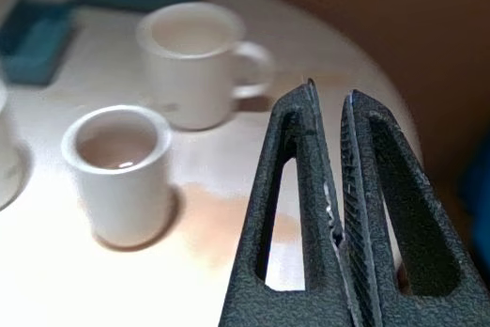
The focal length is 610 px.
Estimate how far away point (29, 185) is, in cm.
55.2
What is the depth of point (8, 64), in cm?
62.6
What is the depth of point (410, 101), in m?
0.990
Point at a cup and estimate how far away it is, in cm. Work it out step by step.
Location: (193, 32)
Endpoints: (193, 3), (224, 120)
Size in pixels = sqrt((224 - 193)^2 + (120 - 3)^2) = 121 px
Actual size: about 12.2 cm
Depth = focal length * actual size / size in pixels = 610 * 12.2 / 121 = 61.5 cm
